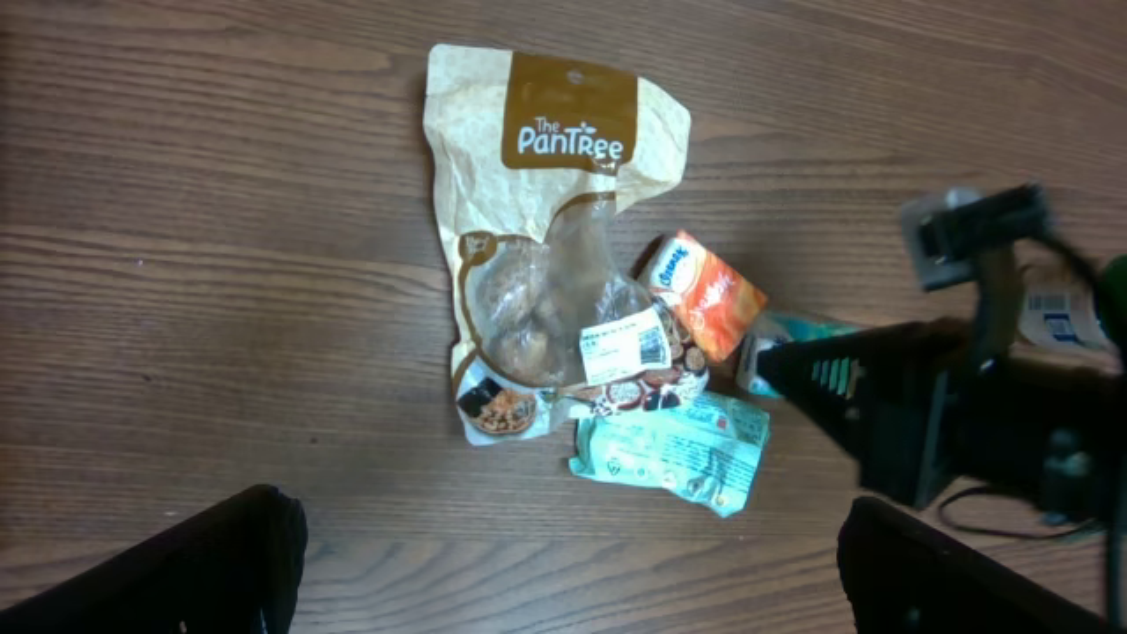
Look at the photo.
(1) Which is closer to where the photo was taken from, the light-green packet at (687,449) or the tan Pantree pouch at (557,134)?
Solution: the tan Pantree pouch
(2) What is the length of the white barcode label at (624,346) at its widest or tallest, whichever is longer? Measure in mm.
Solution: 47 mm
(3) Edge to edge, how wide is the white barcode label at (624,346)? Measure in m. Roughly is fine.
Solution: 0.03 m
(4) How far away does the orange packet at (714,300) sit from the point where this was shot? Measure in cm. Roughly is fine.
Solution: 35 cm
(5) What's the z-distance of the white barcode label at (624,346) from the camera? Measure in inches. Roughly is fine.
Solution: 12 in
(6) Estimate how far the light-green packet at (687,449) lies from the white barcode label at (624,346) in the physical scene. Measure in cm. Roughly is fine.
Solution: 8 cm
